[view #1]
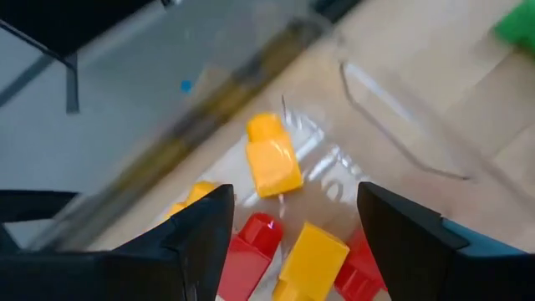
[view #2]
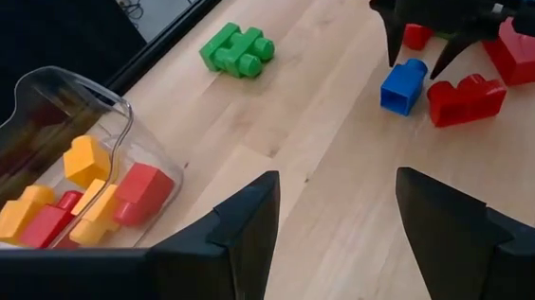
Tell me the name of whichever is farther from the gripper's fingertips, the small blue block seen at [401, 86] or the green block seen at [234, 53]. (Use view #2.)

The green block.

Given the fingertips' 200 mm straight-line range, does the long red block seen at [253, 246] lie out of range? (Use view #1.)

Nope.

